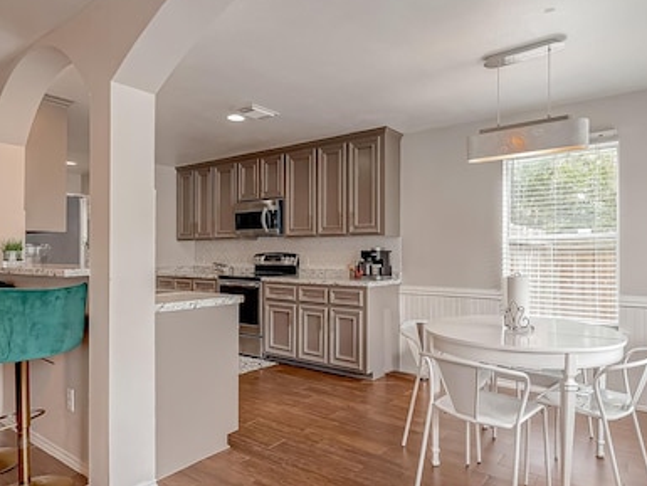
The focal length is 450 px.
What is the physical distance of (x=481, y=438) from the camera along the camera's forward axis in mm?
2925

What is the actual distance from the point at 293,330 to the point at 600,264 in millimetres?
3091

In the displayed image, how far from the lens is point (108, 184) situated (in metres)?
2.23

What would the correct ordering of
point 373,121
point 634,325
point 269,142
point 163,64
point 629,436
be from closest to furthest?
point 163,64 < point 629,436 < point 634,325 < point 373,121 < point 269,142

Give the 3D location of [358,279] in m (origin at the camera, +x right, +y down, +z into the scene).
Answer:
(0.39, 0.40, 4.75)

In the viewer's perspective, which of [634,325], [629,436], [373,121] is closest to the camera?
[629,436]

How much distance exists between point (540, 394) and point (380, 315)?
2.19 metres

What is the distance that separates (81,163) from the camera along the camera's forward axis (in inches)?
259

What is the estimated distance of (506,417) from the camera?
2088mm

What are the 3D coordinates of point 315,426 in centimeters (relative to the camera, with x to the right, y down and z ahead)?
(-5, 133, 322)

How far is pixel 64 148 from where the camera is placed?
398 centimetres

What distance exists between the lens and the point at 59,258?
6.22 meters

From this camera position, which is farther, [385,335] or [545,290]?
[385,335]

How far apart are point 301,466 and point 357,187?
117 inches

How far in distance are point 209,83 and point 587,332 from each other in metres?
3.10

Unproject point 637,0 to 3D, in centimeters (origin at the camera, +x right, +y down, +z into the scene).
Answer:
(158, -121, 218)

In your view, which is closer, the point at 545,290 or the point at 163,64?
the point at 163,64

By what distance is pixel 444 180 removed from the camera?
453cm

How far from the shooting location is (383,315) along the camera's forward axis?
4655 mm

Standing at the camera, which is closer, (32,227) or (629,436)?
(629,436)

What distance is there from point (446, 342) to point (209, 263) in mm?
5155

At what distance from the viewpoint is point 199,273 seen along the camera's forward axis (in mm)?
6705

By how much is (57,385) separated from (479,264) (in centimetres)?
352
